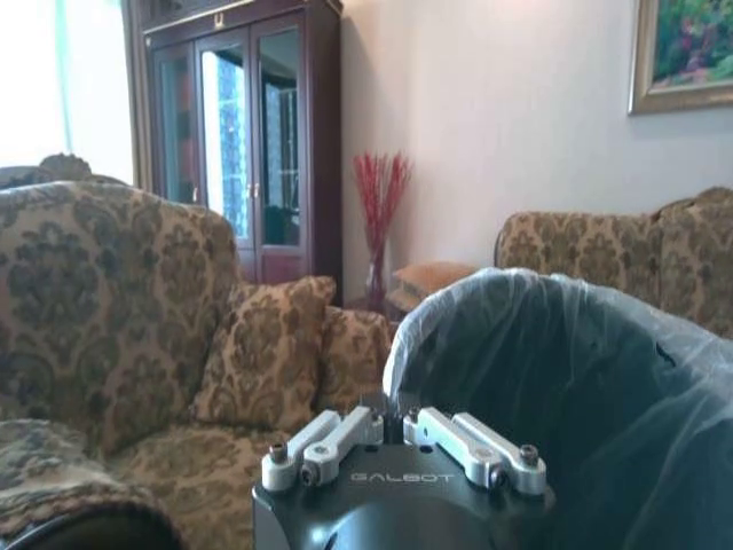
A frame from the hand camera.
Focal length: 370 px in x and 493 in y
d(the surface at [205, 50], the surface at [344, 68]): 3.4 feet.
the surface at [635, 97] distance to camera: 6.6 feet.
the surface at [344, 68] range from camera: 9.0 feet.
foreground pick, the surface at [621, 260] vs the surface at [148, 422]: The surface at [148, 422].
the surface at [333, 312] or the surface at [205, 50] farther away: The surface at [205, 50].
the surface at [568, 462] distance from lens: 0.9 feet.
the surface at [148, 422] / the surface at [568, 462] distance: 3.7 feet.
